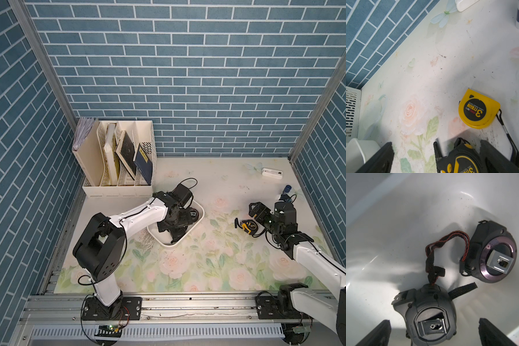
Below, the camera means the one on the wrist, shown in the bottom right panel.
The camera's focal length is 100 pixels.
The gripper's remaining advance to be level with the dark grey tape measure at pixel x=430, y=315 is 1.1 centimetres.
